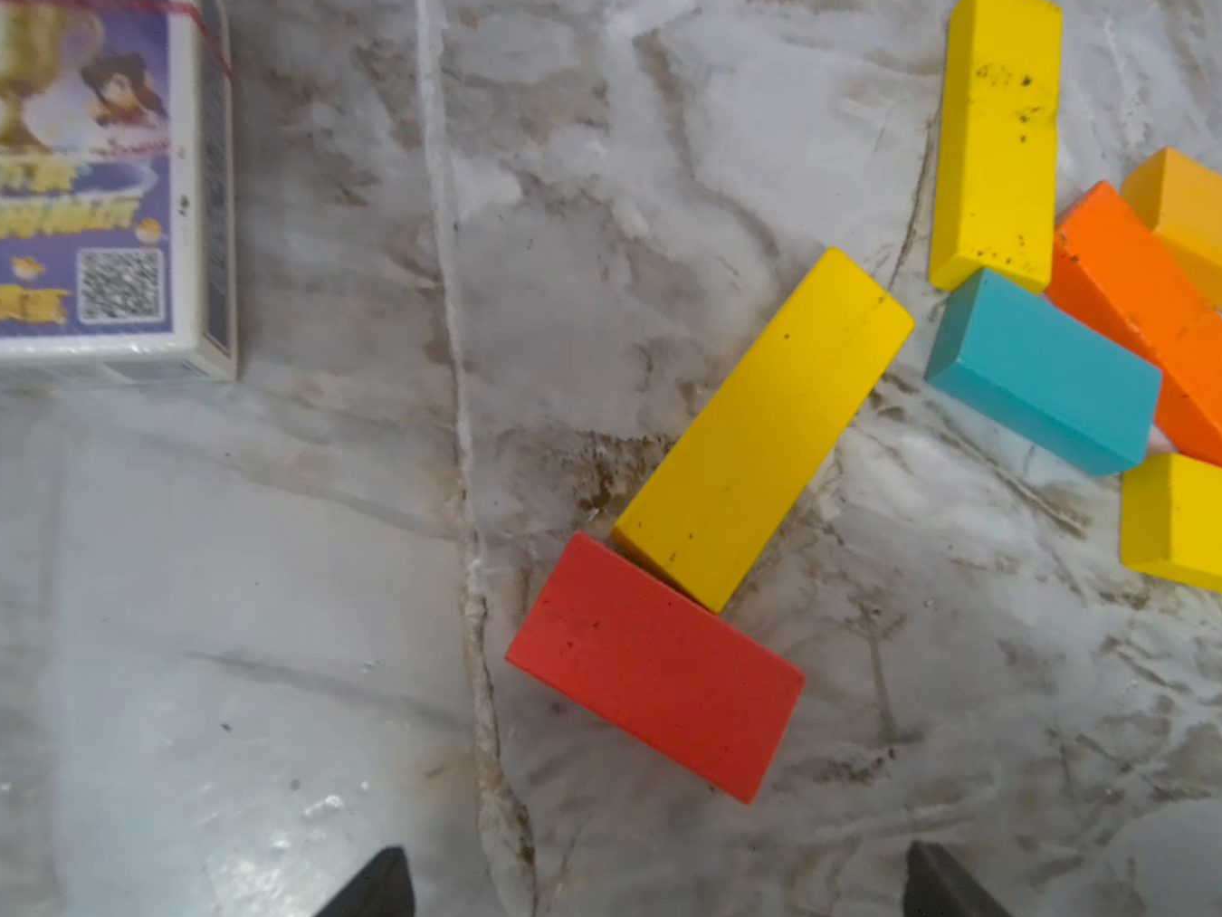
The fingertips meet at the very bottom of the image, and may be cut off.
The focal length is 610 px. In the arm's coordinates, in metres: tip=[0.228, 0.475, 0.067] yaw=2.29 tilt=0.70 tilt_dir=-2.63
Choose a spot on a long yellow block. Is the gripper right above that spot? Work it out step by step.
Long yellow block: pixel (696, 526)
Spot straight below the gripper: (633, 817)
Error right in the image ~ 0.012 m
Error up in the image ~ 0.060 m
Image right, in the arm's axes = (cos(yaw), sin(yaw)) = (cos(2.29), sin(2.29)) = (-0.659, 0.752)
Image up, in the arm's axes = (-sin(yaw), cos(yaw)) = (-0.752, -0.659)
Move = error right * image right + error up * image up = 0.012 * (-0.659, 0.752) + 0.060 * (-0.752, -0.659) = (-0.053, -0.031) m
New position = tip + move = (0.228, 0.475) + (-0.053, -0.031) = (0.175, 0.444) m
Distance to move = sqrt((-0.053)**2 + (-0.031)**2) = 0.061 m
Lined up (within 0.02 m)? 0.061 >= 0.02, so no
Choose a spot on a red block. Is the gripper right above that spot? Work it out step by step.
Red block: pixel (617, 639)
Spot straight below the gripper: (633, 817)
Error right in the image ~ -0.005 m
Error up in the image ~ 0.037 m
Image right, in the arm's axes = (cos(yaw), sin(yaw)) = (cos(2.29), sin(2.29)) = (-0.659, 0.752)
Image up, in the arm's axes = (-sin(yaw), cos(yaw)) = (-0.752, -0.659)
Move = error right * image right + error up * image up = -0.005 * (-0.659, 0.752) + 0.037 * (-0.752, -0.659) = (-0.025, -0.028) m
New position = tip + move = (0.228, 0.475) + (-0.025, -0.028) = (0.203, 0.447) m
Distance to move = sqrt((-0.025)**2 + (-0.028)**2) = 0.038 m
Lined up (within 0.02 m)? 0.038 >= 0.02, so no
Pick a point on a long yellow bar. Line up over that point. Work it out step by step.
Long yellow bar: pixel (1004, 35)
Spot straight below the gripper: (633, 817)
Error right in the image ~ 0.106 m
Error up in the image ~ 0.203 m
Image right, in the arm's axes = (cos(yaw), sin(yaw)) = (cos(2.29), sin(2.29)) = (-0.659, 0.752)
Image up, in the arm's axes = (-sin(yaw), cos(yaw)) = (-0.752, -0.659)
Move = error right * image right + error up * image up = 0.106 * (-0.659, 0.752) + 0.203 * (-0.752, -0.659) = (-0.223, -0.054) m
New position = tip + move = (0.228, 0.475) + (-0.223, -0.054) = (0.005, 0.421) m
Distance to move = sqrt((-0.223)**2 + (-0.054)**2) = 0.229 m
Lined up before the move (within 0.02 m)? 0.229 >= 0.02, so no
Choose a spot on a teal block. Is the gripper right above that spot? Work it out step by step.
Teal block: pixel (1064, 386)
Spot straight below the gripper: (633, 817)
Error right in the image ~ 0.115 m
Error up in the image ~ 0.101 m
Image right, in the arm's axes = (cos(yaw), sin(yaw)) = (cos(2.29), sin(2.29)) = (-0.659, 0.752)
Image up, in the arm's axes = (-sin(yaw), cos(yaw)) = (-0.752, -0.659)
Move = error right * image right + error up * image up = 0.115 * (-0.659, 0.752) + 0.101 * (-0.752, -0.659) = (-0.152, 0.020) m
New position = tip + move = (0.228, 0.475) + (-0.152, 0.020) = (0.076, 0.495) m
Distance to move = sqrt((-0.152)**2 + 0.020**2) = 0.153 m
Lined up (within 0.02 m)? 0.153 >= 0.02, so no
